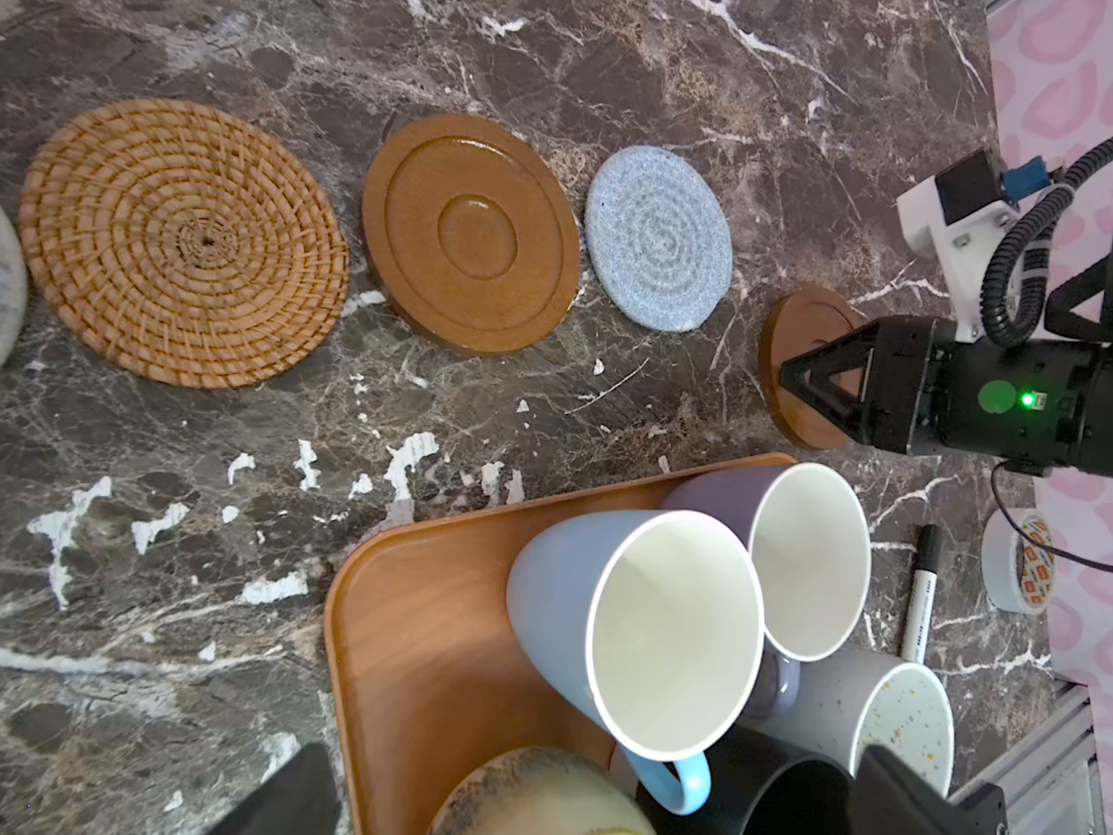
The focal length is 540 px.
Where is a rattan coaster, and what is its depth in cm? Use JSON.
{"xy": [181, 232], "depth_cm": 21.3}
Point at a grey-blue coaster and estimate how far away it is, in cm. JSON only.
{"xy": [660, 239], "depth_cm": 32.7}
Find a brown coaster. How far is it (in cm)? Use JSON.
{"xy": [466, 212], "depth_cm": 26.9}
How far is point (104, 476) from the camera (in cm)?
20.3
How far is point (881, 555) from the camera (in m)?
0.43
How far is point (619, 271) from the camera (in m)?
0.31
